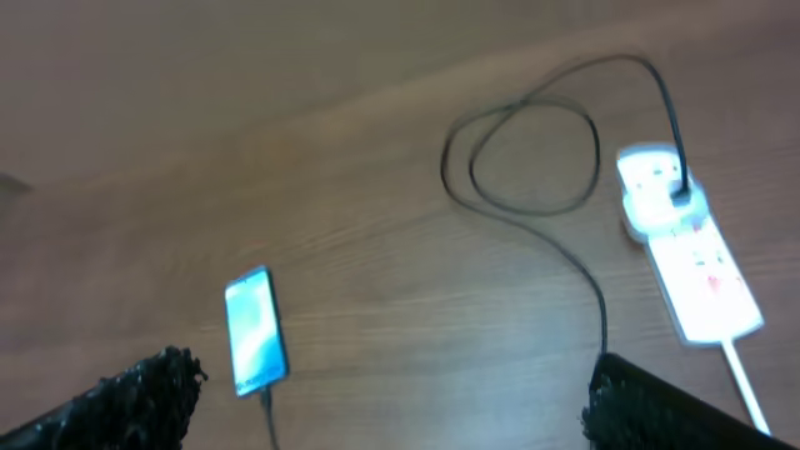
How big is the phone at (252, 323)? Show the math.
Real span ≈ 16.2 cm
Endpoints: (244, 275), (263, 388)
Apparent span = sqrt((263 - 244)^2 + (388 - 275)^2) = 115 px
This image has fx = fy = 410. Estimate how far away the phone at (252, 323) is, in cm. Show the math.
Distance = focal length * real span / apparent span = 410 * 16.2 / 115 = 57.8 cm
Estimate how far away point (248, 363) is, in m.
0.524
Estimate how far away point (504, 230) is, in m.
0.494
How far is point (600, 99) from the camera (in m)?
0.530
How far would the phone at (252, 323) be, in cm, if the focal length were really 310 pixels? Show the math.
Distance = focal length * real span / apparent span = 310 * 16.2 / 115 = 43.7 cm
